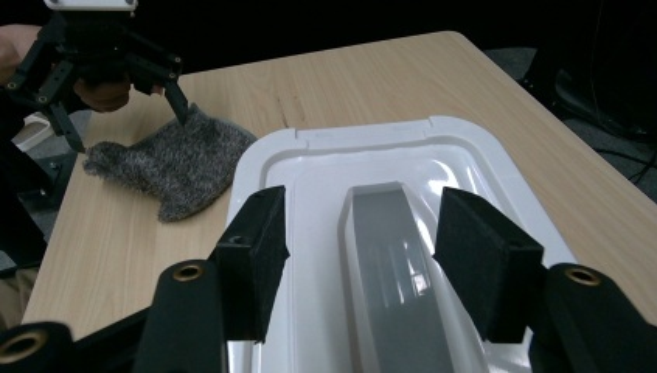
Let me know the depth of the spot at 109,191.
Approx. 14.9 inches
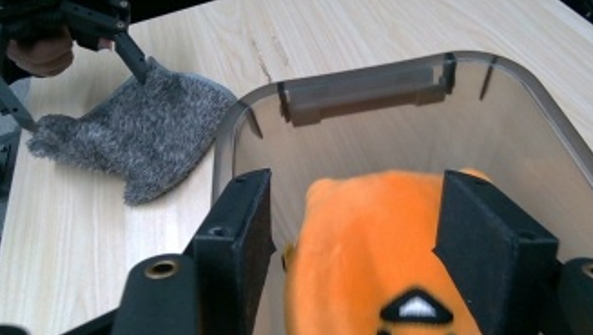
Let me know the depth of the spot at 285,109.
Approx. 8.6 inches
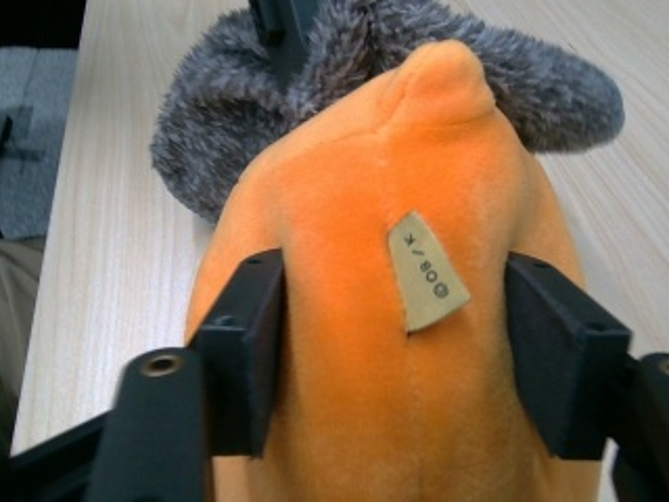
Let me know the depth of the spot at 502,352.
Approx. 3.3 inches
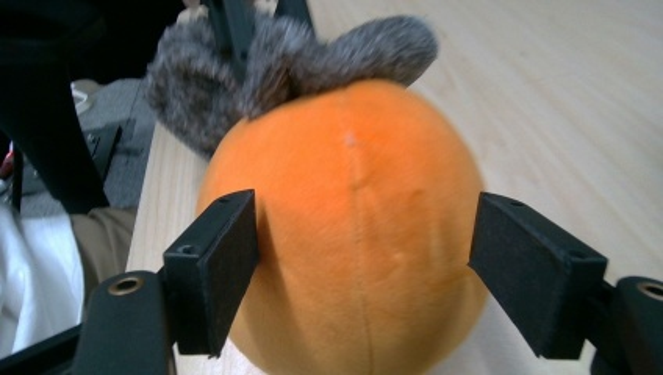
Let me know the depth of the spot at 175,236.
Approx. 8.1 inches
